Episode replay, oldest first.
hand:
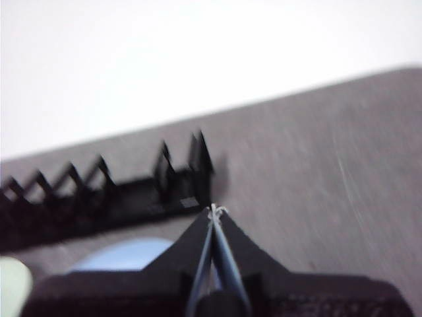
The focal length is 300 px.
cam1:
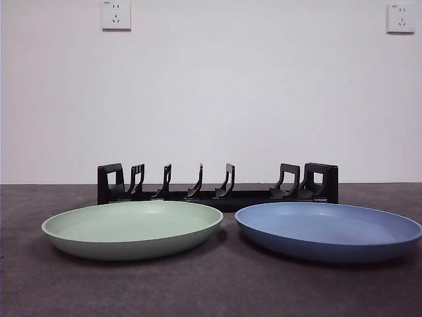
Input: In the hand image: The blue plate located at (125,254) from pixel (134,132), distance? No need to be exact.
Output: About 19in apart.
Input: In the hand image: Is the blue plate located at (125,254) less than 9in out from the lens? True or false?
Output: False.
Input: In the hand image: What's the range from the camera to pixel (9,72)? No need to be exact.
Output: Pixel (9,72) sits about 30in away.
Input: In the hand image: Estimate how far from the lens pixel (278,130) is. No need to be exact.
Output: I'd estimate 23in.
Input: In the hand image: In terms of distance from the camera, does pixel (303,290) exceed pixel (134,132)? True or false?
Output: False.
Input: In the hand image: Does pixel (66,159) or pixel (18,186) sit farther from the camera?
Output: It would be pixel (66,159).
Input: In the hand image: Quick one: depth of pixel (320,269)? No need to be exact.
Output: I'd say 12in.
